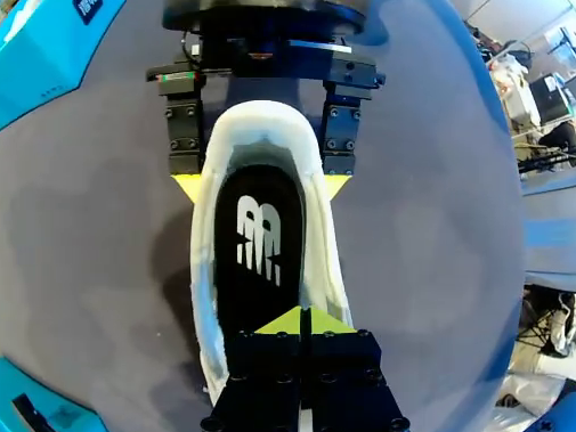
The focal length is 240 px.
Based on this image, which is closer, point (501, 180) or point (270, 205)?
point (270, 205)

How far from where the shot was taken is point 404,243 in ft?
0.701

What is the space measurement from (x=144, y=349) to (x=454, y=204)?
0.360 metres

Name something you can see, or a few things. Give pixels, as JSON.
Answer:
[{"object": "dark insole", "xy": [258, 261]}]

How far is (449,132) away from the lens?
234mm

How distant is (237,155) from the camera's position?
10.2 centimetres

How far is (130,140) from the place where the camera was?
0.624 feet

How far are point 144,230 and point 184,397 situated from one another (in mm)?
168

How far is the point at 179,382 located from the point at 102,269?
0.428 ft

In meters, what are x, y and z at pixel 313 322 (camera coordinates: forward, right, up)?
(0.091, 0.010, -0.043)

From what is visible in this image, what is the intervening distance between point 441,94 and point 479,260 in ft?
0.727

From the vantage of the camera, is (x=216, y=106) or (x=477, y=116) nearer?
(x=216, y=106)

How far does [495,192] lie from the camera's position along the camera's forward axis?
239 millimetres

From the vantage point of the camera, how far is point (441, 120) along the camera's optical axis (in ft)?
0.769

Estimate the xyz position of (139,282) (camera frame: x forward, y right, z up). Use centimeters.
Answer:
(18.2, -13.4, -5.9)

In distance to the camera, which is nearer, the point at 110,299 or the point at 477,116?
the point at 110,299

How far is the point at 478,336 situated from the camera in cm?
21.8

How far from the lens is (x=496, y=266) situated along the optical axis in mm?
230
